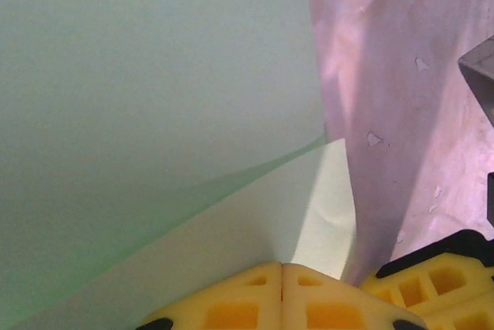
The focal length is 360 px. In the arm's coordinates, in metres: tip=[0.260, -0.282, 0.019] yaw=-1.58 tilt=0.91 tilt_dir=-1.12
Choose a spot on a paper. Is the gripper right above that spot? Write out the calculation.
Paper: pixel (149, 94)
Going straight down, the gripper lands at: (267, 275)
Offset right in the picture ≈ -0.032 m
Offset up in the picture ≈ 0.047 m
Picture right, in the arm's axes = (cos(yaw), sin(yaw)) = (cos(-1.58), sin(-1.58)) = (-0.009, -1.000)
Picture up, in the arm's axes = (-sin(yaw), cos(yaw)) = (1.000, -0.009)
Move = offset right × picture right + offset up × picture up = -0.032 × (-0.009, -1.000) + 0.047 × (1.000, -0.009) = (0.047, 0.032) m
New position = tip + move = (0.260, -0.282) + (0.047, 0.032) = (0.307, -0.250) m
Distance to move = √(0.047² + 0.032²) = 0.057 m
Lined up (within 0.02 m)? 0.057 ≥ 0.02, so no
